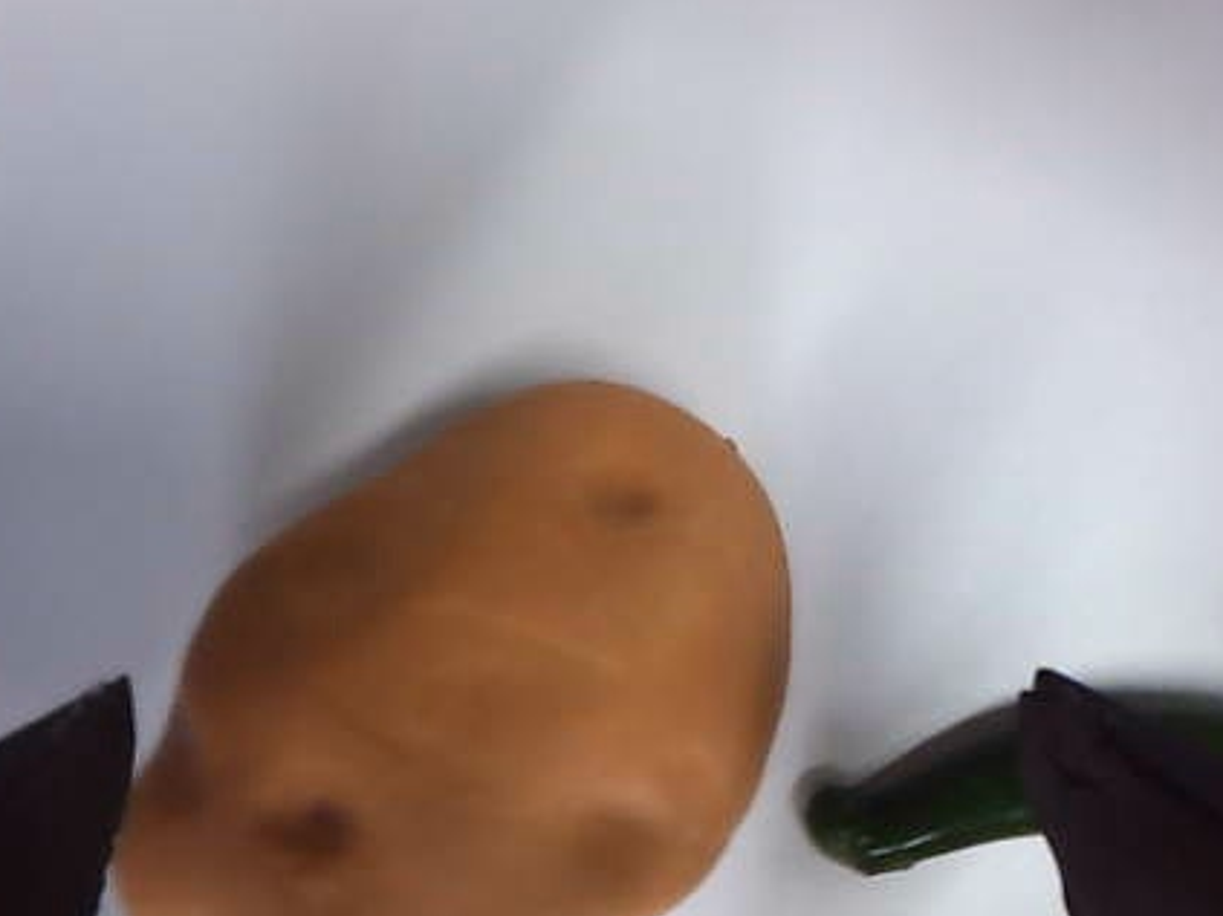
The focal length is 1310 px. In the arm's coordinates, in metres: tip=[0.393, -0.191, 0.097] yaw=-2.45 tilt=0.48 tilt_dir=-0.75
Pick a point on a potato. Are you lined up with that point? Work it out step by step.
Potato: at (461, 709)
Spot straight below the gripper: (589, 712)
Gap right in the image ≈ -0.014 m
Gap up in the image ≈ 0.000 m
Image right, in the arm's axes = (cos(yaw), sin(yaw)) = (cos(-2.45), sin(-2.45)) = (-0.770, -0.638)
Image up, in the arm's axes = (-sin(yaw), cos(yaw)) = (0.638, -0.770)
Move = gap right × image right + gap up × image up = -0.014 × (-0.770, -0.638) + 0.000 × (0.638, -0.770) = (0.011, 0.009) m
Target = tip + move = (0.393, -0.191) + (0.011, 0.009) = (0.404, -0.182) m
Distance to move = √(0.011² + 0.009²) = 0.014 m
Lined up (within 0.02 m)? 0.014 < 0.02, so yes
